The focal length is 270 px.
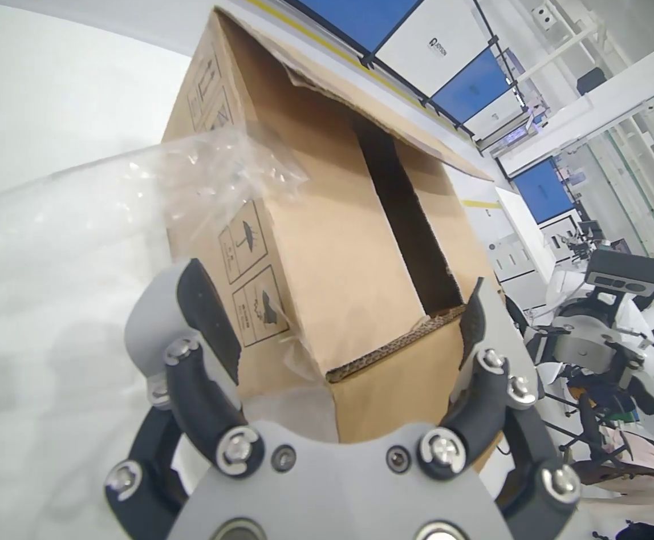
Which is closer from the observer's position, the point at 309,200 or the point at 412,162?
the point at 309,200

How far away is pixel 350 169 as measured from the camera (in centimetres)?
19.3

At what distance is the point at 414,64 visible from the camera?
2.95m

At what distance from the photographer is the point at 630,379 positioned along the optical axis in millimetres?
237

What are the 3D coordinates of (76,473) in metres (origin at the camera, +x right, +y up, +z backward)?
(-0.163, -0.132, -0.169)

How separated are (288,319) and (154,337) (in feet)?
0.20

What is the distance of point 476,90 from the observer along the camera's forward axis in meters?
3.76

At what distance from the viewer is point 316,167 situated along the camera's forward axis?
16.9cm

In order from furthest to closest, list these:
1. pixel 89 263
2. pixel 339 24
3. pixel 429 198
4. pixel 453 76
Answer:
pixel 453 76, pixel 339 24, pixel 429 198, pixel 89 263

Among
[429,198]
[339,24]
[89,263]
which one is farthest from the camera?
[339,24]

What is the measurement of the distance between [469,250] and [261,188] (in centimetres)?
23.7

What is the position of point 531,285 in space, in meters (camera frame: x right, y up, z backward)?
(2.109, -0.167, -2.663)

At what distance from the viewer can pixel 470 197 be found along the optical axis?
133.13 inches

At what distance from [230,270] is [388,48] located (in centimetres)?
341.5

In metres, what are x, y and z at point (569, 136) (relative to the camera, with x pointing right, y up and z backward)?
(3.969, 2.199, -4.028)

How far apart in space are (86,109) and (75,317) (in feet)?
0.66

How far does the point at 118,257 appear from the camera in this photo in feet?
0.76

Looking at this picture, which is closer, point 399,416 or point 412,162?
point 399,416

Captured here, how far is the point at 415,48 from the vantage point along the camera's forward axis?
8.988 feet

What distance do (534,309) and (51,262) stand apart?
346.1 centimetres

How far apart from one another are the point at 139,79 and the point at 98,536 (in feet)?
1.36

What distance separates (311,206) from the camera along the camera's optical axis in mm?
154

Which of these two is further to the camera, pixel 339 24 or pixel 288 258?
pixel 339 24
